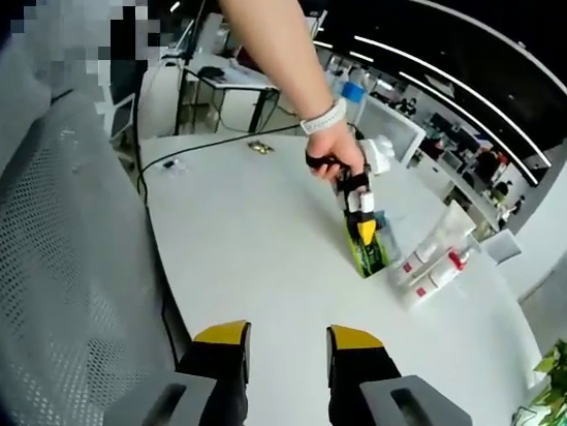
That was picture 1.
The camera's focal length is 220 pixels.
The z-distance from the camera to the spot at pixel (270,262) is 307 mm.
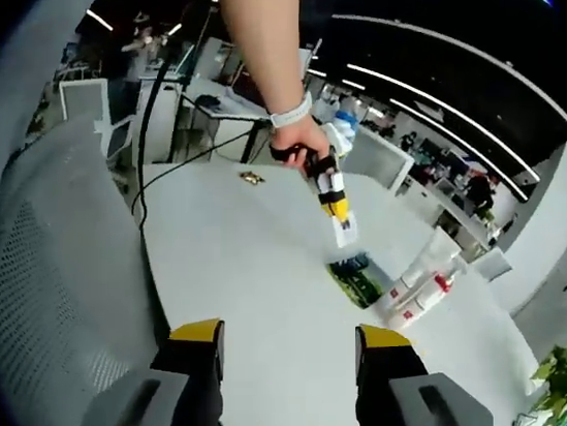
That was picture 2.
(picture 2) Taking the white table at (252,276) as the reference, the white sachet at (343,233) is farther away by 69 mm.
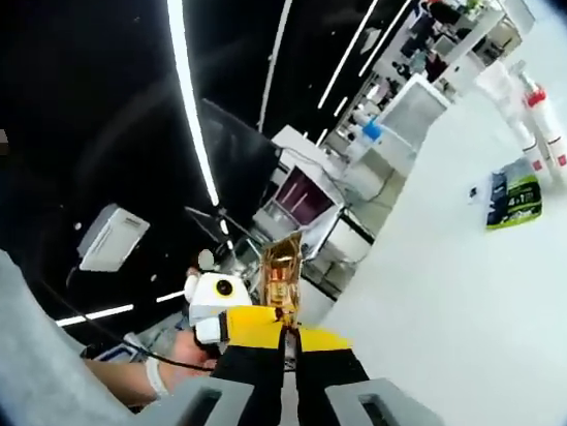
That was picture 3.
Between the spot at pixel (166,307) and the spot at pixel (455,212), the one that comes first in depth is the spot at pixel (455,212).
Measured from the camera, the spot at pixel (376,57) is 4221 mm away.
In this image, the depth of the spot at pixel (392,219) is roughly 633 mm.
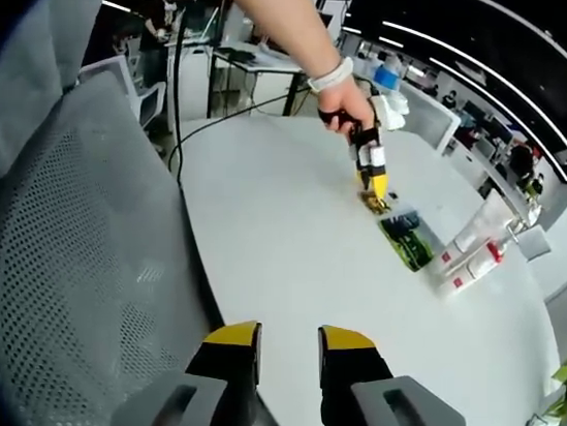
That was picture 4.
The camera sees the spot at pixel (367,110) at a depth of 296 mm.
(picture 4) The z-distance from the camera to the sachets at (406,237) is 356 mm.
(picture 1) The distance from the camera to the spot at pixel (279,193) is 438 mm.
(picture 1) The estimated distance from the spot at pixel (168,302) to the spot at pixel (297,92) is 307 mm.
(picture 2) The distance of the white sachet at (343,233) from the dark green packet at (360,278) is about 104 mm.
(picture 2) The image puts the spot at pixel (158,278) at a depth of 258 mm.
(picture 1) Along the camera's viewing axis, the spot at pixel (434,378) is 216 mm out.
